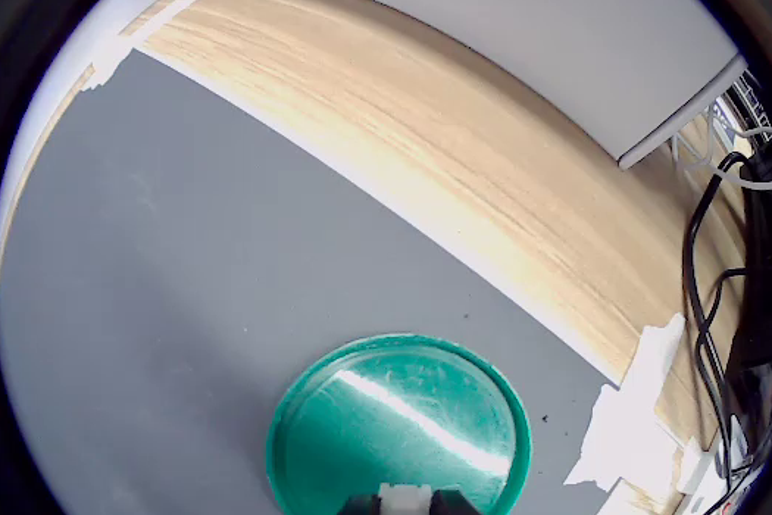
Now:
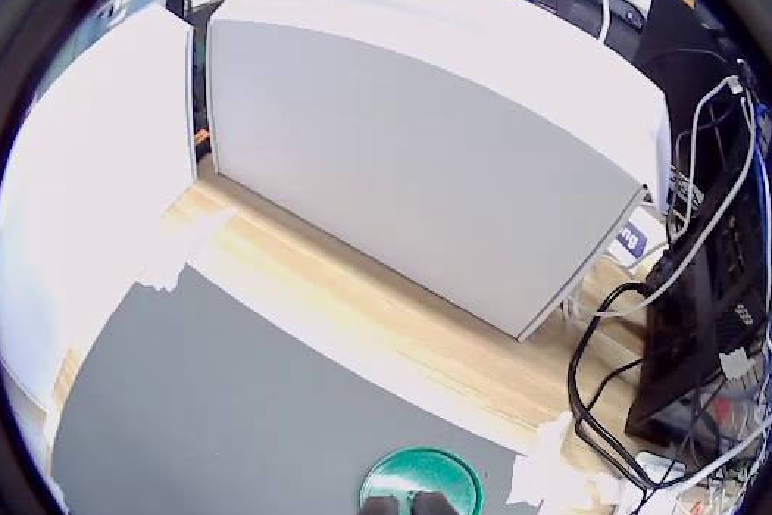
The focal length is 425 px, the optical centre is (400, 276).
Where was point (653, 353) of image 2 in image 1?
[760, 267]
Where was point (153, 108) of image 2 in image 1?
out of view
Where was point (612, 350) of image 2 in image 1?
[723, 240]
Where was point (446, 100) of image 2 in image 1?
out of view
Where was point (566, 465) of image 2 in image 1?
[662, 416]
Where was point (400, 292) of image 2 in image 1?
[428, 46]
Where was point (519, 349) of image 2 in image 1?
[621, 179]
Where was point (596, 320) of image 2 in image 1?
[716, 180]
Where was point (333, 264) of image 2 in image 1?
[324, 11]
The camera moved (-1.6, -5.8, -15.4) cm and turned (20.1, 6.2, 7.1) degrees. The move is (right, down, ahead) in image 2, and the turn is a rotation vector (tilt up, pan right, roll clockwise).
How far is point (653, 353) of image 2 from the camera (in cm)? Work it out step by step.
In image 1: (760, 267)
Lens distortion: too large to triangulate
Estimated depth ≈ 32.0 cm
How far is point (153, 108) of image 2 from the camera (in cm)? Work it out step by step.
In image 1: out of view, so can't triangulate
Estimated depth ≈ 25.1 cm
